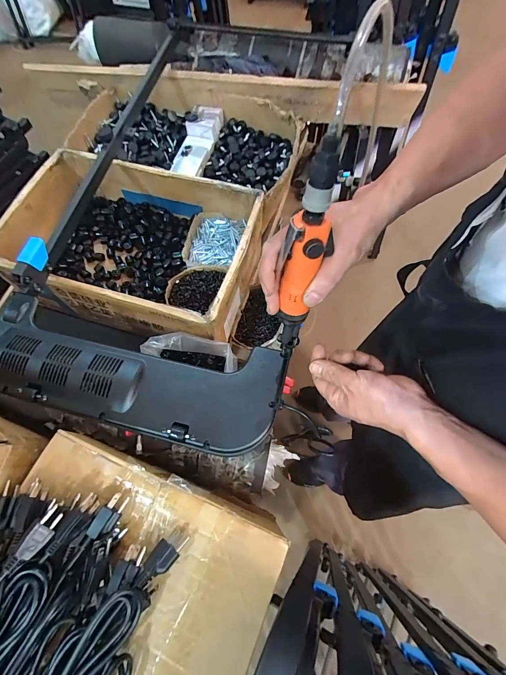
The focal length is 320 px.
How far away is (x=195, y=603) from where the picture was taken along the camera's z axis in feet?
1.128

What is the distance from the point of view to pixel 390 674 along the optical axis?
13.72 inches

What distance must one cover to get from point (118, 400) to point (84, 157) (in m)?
0.657

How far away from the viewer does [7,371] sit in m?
0.460

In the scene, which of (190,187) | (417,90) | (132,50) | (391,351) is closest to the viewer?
(391,351)

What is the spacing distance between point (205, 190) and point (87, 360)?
1.602ft

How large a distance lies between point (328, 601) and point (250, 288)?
0.608 metres

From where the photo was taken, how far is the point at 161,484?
1.276 ft

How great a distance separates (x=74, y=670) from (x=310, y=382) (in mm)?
1207

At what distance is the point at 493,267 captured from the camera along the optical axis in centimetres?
27.7

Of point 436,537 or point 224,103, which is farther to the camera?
point 436,537

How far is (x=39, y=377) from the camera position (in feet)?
1.521

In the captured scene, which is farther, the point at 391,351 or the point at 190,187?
the point at 190,187

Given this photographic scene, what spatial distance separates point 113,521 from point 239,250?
1.677 feet

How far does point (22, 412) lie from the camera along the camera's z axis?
532 millimetres

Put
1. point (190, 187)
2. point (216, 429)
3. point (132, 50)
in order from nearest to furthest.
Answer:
point (216, 429), point (190, 187), point (132, 50)

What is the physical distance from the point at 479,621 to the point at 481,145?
1.425 meters

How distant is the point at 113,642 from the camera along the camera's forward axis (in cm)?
30.5

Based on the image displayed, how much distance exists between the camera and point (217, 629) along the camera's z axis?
0.334m

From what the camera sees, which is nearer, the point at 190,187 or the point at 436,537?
the point at 190,187

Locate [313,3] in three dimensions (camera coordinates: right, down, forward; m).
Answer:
(0.150, -0.861, 0.897)

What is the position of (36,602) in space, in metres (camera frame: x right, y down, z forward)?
(-0.230, 0.280, 0.307)

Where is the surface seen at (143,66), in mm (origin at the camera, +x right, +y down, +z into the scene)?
(-352, -841, 1035)
